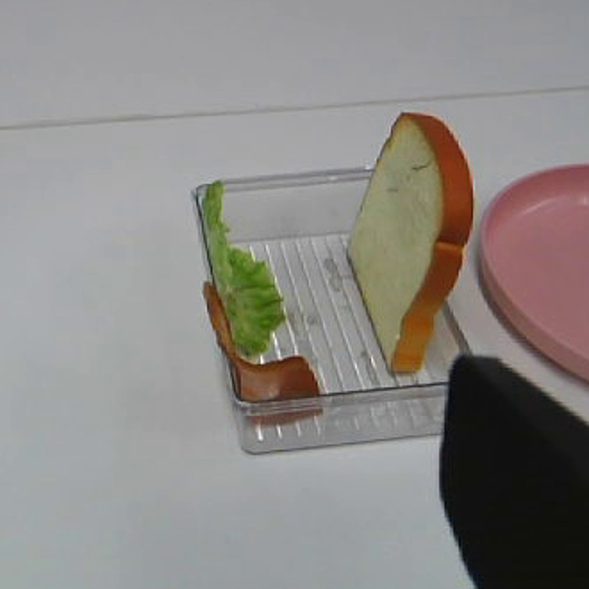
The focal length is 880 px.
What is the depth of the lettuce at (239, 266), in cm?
55.2
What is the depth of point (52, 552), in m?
0.442
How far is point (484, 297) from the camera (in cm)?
58.2
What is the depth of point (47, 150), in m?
0.714
